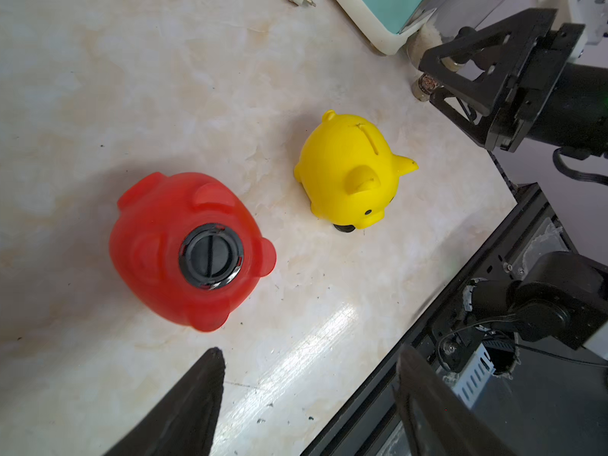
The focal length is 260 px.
[request] please estimate depth for the surface at 250,169
[reply] About 30.5 cm.
[request] Tell me how far into the scene the surface at 504,136 sits, measured from the camera.
[reply] About 22.3 cm.
[request] I'd like the distance from the camera to the red piggy bank at 185,253.
[reply] About 17.6 cm.
[request] I'm wondering how far the black round plug at 211,256 is from the red piggy bank at 185,253.
[reply] About 1.8 cm.
[request] For my depth test, please say which of the surface at 307,281 and the black round plug at 211,256 is the farther object.
[reply] The surface at 307,281.
[request] Camera-to-surface at 227,214 range?
[reply] About 19.0 cm.
[request] Find the distance between the surface at 299,232 and the camera.
[reply] About 31.3 cm.
